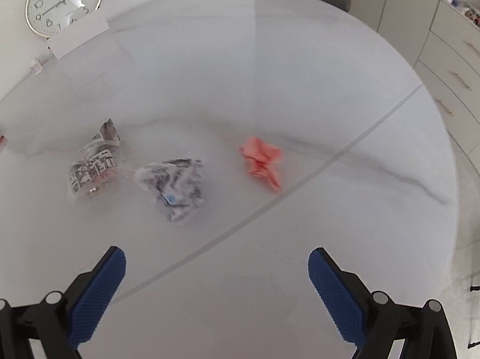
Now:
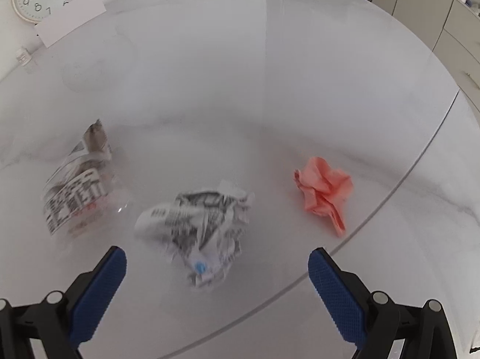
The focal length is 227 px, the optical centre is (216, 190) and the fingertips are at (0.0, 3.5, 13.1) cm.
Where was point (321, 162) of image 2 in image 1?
[258, 141]
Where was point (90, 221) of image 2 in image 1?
[103, 186]
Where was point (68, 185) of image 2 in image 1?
[90, 160]
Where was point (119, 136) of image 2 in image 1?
[124, 133]
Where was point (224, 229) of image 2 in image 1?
[185, 177]
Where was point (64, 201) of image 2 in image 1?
[86, 171]
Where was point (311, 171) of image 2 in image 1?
[250, 146]
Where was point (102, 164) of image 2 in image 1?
[113, 149]
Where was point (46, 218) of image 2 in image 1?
[72, 183]
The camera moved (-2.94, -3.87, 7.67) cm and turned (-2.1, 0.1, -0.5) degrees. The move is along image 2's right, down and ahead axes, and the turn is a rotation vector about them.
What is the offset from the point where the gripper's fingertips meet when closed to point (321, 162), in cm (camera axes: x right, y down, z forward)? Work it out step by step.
Same point in image 1: (258, 141)
Lens distortion: too large to triangulate
Depth by eye ~ 14.3 cm
Right of the camera ~ 7.2 cm
Down from the camera ~ -1.9 cm
From the fingertips = (right, down, depth) - fingertips = (7.2, -1.9, 14.3) - (0.0, 3.5, 13.1) = (7.2, -5.4, 1.2) cm
Would closing now pinch that exact spot? no
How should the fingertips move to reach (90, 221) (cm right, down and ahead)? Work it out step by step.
Same point in image 1: (103, 186)
Lens distortion: too large to triangulate
Depth by eye ~ 15.8 cm
Right of the camera ~ -9.9 cm
Down from the camera ~ 2.4 cm
From the fingertips = (right, down, depth) - fingertips = (-9.9, 2.4, 15.8) - (0.0, 3.5, 13.1) = (-9.9, -1.1, 2.7) cm
Would closing now pinch that exact spot? no
